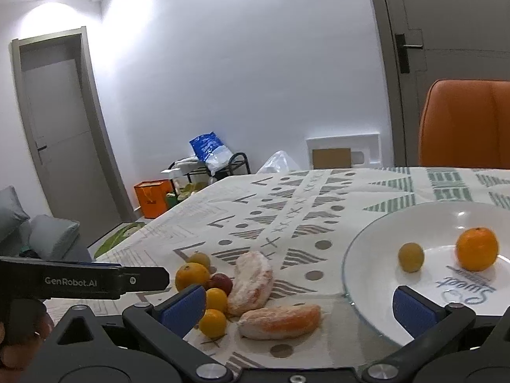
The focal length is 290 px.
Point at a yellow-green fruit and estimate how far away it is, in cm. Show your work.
Position in the image: (410, 254)
Edge pixels: (411, 242), (411, 272)
Apparent size = 272 - 242 = 30 px
Actual size ≈ 2.6 cm
Depth = focal length * actual size / apparent size = 290 * 2.6 / 30 = 25.1 cm
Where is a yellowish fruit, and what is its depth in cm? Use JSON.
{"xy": [212, 325], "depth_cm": 22.2}
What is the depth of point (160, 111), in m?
2.130
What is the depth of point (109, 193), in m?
2.462
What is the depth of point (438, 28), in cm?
121.3
